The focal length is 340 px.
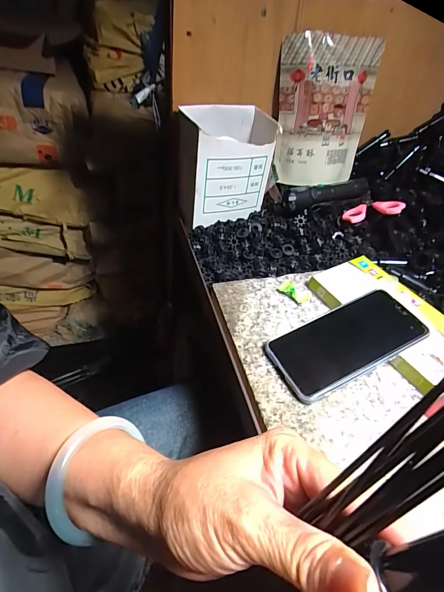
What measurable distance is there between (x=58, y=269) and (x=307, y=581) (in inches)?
47.80

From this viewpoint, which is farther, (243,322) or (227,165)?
(227,165)

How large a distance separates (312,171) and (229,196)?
0.463 ft

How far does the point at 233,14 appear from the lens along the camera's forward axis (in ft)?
1.390

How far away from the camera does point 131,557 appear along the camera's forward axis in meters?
0.377

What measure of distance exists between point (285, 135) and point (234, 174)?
0.114 metres

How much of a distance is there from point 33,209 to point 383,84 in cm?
88.2

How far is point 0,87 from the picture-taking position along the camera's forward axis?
2.416 ft

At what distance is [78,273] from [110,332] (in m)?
0.252

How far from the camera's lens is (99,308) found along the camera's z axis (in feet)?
4.156

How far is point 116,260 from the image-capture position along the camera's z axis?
107.8 centimetres

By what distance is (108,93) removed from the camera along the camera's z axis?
2.882ft

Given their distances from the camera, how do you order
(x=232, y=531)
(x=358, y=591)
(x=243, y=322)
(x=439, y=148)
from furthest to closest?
(x=439, y=148)
(x=243, y=322)
(x=232, y=531)
(x=358, y=591)

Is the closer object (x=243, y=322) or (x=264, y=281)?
(x=243, y=322)

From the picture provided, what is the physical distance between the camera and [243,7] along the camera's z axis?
421mm

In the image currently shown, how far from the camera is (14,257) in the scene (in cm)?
110.4

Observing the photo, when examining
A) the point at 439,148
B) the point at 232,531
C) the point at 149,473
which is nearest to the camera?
the point at 232,531

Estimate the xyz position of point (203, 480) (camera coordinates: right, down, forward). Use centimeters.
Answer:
(-0.9, 8.4, 15.4)

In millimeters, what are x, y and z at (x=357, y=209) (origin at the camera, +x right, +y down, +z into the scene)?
(205, -130, 513)

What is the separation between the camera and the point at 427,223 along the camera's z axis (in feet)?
1.715

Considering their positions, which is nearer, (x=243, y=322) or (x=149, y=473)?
(x=149, y=473)

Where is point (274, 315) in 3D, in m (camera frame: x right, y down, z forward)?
(0.060, 0.023, 0.394)

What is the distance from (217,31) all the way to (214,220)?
23.7 centimetres
